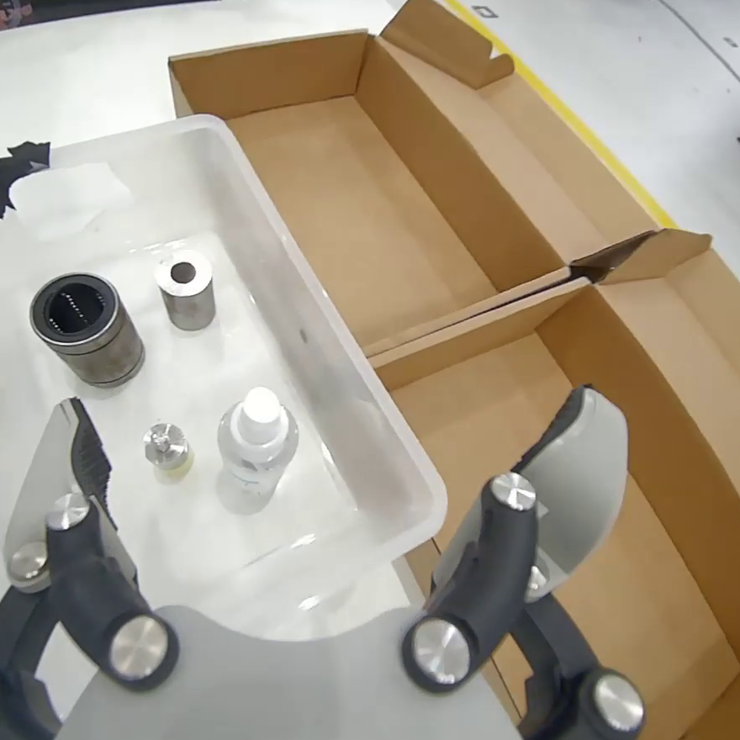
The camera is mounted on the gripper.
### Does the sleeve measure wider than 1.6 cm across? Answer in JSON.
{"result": true}

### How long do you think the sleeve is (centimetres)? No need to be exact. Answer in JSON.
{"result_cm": 6}

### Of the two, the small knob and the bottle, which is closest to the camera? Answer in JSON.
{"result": "bottle"}

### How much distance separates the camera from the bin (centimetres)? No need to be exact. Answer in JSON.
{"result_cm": 25}

